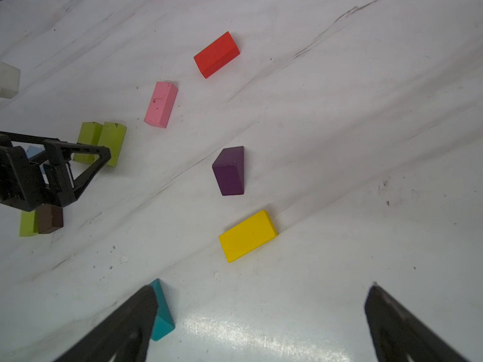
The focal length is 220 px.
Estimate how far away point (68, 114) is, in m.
0.380
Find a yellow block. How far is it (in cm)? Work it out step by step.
Location: (251, 233)
Edge pixels: (223, 249), (271, 222)
Apparent span = √((271 - 223)² + (249 - 222)²) = 55 px
True span ≈ 6.1 cm
Distance = focal length × true span / apparent span = 220 × 6.1 / 55 = 24.4 cm
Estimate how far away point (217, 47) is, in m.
0.300
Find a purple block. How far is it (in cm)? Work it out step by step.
Location: (227, 165)
Edge pixels: (213, 171), (243, 170)
Apparent span = √((243 - 213)² + (171 - 170)²) = 30 px
True span ≈ 3.5 cm
Distance = focal length × true span / apparent span = 220 × 3.5 / 30 = 25.7 cm
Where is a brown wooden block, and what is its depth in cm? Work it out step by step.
Location: (49, 213)
Edge pixels: (36, 219), (62, 217)
Apparent span = √((62 - 36)² + (219 - 217)²) = 26 px
True span ≈ 3.8 cm
Distance = focal length × true span / apparent span = 220 × 3.8 / 26 = 32.2 cm
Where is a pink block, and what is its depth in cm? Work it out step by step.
Location: (165, 92)
Edge pixels: (154, 126), (168, 82)
Apparent span = √((168 - 154)² + (126 - 82)²) = 46 px
True span ≈ 6.3 cm
Distance = focal length × true span / apparent span = 220 × 6.3 / 46 = 30.1 cm
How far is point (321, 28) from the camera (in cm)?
27.9
